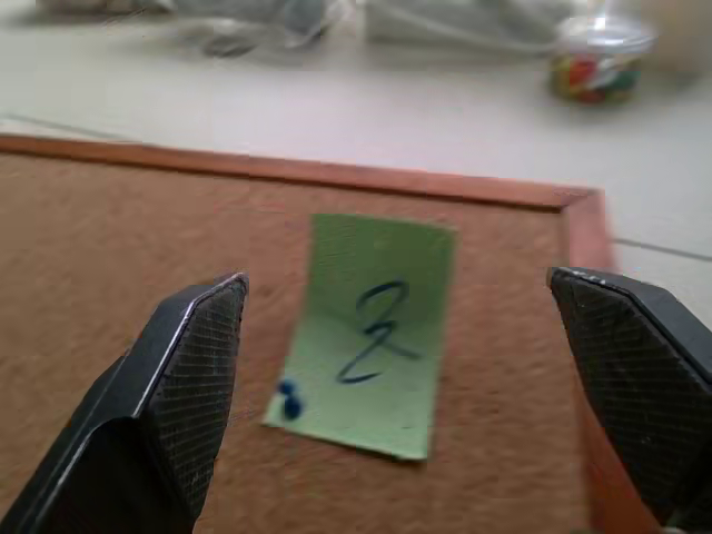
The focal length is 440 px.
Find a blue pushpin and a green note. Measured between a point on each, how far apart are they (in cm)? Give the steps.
Blue pushpin: at (293, 406), depth ≈ 14.1 cm
Green note: at (362, 364), depth ≈ 15.0 cm
Difference across the image ≈ 2.5 cm
Depth difference = 15.0 - 14.1 = 0.9 cm
Distance = √(difference across the image² + depth difference²) = √(2.5² + 0.9²) = 2.7 cm
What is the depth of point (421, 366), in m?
0.147
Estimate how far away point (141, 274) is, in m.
0.196
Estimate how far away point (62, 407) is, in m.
0.150
